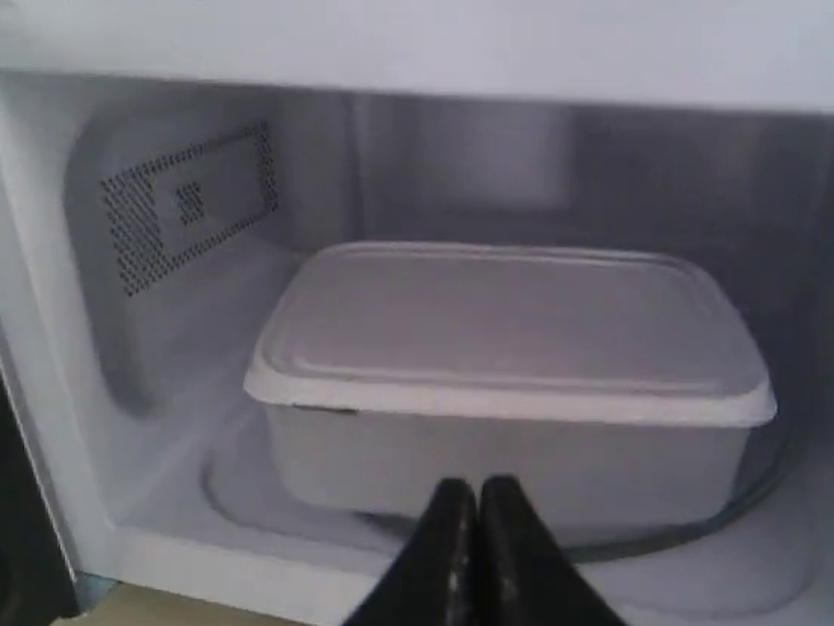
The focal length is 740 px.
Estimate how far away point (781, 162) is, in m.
0.463
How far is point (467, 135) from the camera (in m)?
0.499
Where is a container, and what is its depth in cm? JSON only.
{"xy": [506, 324], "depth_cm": 29.5}
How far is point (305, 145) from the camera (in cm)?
45.3
